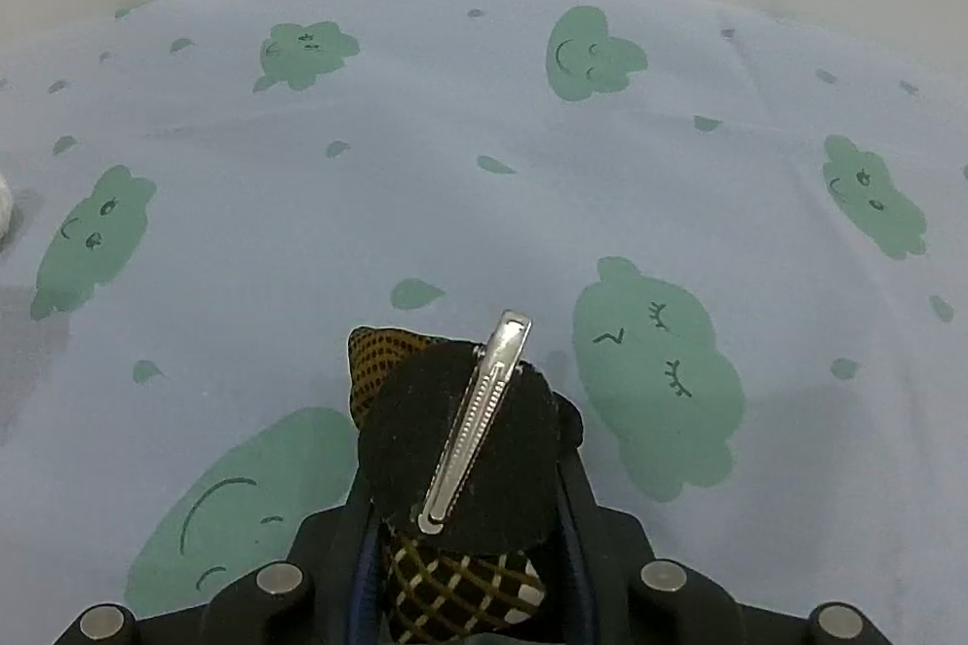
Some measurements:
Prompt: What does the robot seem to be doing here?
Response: It seems to be picking up or putting down a fabric hair accessory over a printed cloth.

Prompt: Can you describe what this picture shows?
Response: A black gripper holds a dark fabric item with a patterned brown and gold part and a metal clip, above a pale cloth printed with green smiling cloud shapes and drops.

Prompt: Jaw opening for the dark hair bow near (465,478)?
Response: About 1.2 inches, judging by the image.

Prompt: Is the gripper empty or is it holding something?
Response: It is holding something between its jaws.

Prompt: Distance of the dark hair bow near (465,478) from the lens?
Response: Roughly 3.7 inches.

